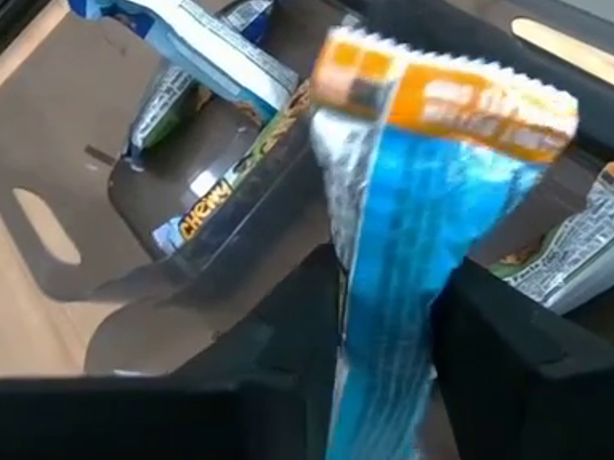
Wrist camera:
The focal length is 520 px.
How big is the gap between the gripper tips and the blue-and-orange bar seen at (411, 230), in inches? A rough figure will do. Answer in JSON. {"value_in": 1}
